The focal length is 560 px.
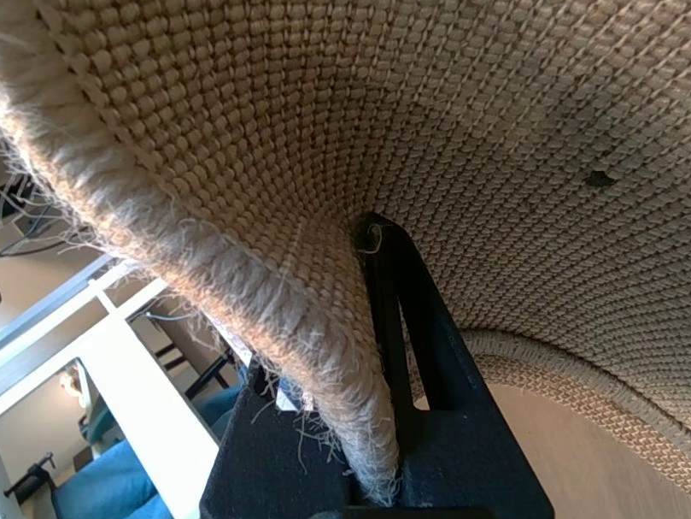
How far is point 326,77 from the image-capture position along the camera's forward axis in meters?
0.124

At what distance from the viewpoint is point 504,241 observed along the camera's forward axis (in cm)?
16.3

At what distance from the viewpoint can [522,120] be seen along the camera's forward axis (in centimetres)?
13.4

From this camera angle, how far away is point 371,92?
13.1 cm

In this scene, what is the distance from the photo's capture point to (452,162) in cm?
14.8
